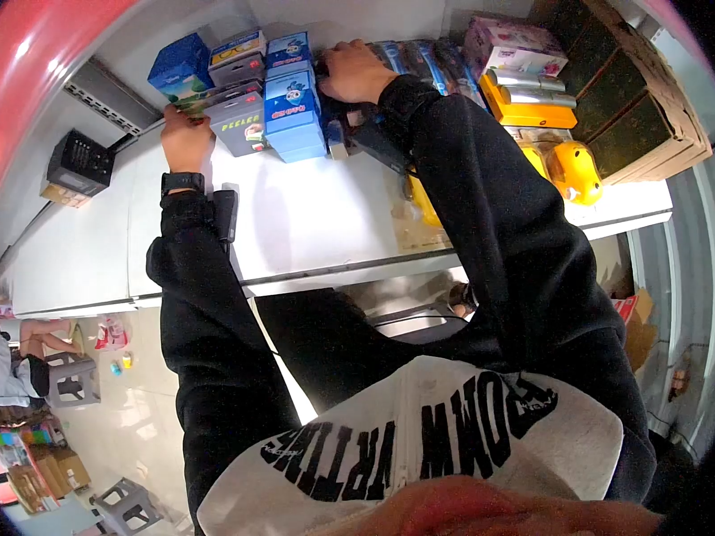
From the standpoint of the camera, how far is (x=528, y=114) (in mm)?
299

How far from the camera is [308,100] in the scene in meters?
0.26

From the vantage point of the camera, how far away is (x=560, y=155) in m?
0.29

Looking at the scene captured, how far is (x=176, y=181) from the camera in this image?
296 millimetres

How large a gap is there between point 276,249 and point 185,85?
0.27m

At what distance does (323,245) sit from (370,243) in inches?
2.31

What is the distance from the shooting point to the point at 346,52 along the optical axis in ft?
0.86

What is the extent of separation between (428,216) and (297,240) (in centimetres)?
16.6

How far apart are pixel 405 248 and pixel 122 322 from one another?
5.101 feet

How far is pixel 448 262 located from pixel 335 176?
0.618 ft

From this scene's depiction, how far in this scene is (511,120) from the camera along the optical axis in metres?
0.31

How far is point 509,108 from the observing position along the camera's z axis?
11.69 inches

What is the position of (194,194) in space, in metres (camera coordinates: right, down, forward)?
(-0.215, -0.097, 0.310)

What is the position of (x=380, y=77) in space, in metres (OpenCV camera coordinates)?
(0.029, -0.205, 0.246)

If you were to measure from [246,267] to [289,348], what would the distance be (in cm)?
22.6

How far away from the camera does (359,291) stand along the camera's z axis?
109.2cm

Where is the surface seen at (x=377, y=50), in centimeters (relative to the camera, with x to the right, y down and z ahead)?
(4.2, -36.2, 35.4)

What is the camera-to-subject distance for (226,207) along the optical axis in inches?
12.84
